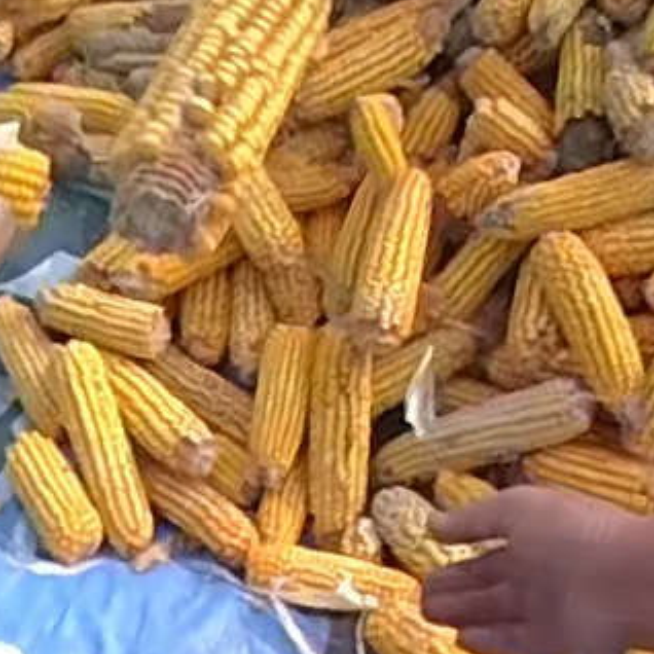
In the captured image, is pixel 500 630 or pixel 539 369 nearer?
pixel 500 630

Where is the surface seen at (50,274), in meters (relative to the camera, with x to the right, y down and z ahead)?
(-0.267, -0.051, 1.147)

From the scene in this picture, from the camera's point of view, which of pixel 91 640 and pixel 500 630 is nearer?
pixel 500 630

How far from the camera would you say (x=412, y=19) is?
1.161 m

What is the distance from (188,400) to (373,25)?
404mm

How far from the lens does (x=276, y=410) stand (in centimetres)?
105.1

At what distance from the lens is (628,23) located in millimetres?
1140

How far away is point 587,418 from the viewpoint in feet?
3.270

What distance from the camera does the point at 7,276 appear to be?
1148 millimetres

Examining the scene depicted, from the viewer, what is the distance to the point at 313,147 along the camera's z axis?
1.143 metres

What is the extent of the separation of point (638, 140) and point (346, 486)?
1.293 ft

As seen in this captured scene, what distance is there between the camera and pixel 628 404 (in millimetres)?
991

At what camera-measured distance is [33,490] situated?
3.328 ft

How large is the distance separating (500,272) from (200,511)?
0.342 m

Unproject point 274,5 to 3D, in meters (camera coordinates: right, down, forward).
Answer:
(-0.020, -0.122, 0.452)

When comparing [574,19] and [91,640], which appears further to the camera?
[574,19]

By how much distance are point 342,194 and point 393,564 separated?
35.2cm

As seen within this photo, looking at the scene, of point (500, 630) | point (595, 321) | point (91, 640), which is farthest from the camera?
point (595, 321)

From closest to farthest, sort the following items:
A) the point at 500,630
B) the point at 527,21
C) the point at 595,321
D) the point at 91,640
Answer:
1. the point at 500,630
2. the point at 91,640
3. the point at 595,321
4. the point at 527,21

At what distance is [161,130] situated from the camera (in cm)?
39.8

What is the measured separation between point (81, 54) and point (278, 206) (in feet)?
1.101

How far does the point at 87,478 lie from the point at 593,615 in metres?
0.548

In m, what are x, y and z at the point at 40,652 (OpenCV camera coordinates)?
(-0.214, 0.243, 0.894)
